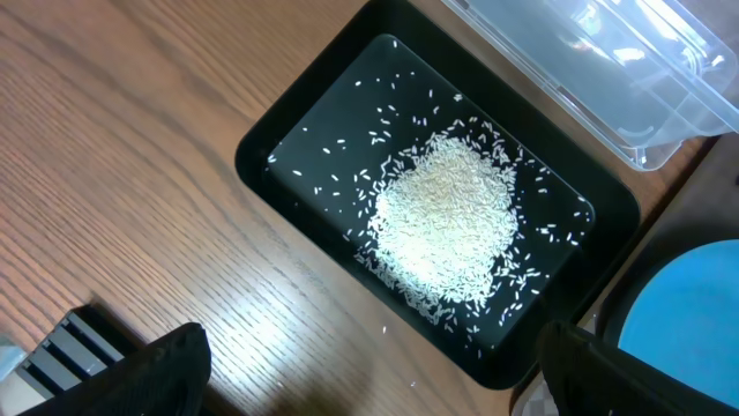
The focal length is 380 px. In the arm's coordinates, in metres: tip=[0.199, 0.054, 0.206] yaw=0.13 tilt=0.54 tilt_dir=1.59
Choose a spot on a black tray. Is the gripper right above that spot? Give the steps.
Black tray: at (388, 41)
Going straight down, the gripper lands at: (353, 270)
Gap right in the picture ~ 0.028 m
Gap up in the picture ~ 0.195 m
Picture right, in the arm's axes = (cos(yaw), sin(yaw)) = (cos(0.13), sin(0.13)) = (0.992, 0.130)
Picture up, in the arm's axes = (-sin(yaw), cos(yaw)) = (-0.130, 0.992)
Move = gap right * picture right + gap up * picture up = 0.028 * (0.992, 0.130) + 0.195 * (-0.130, 0.992) = (0.002, 0.197) m
Goal = tip + move = (0.199, 0.054) + (0.002, 0.197) = (0.201, 0.251) m
Distance to move = sqrt(0.002**2 + 0.197**2) = 0.197 m
Lined up (within 0.02 m)? 0.197 >= 0.02, so no
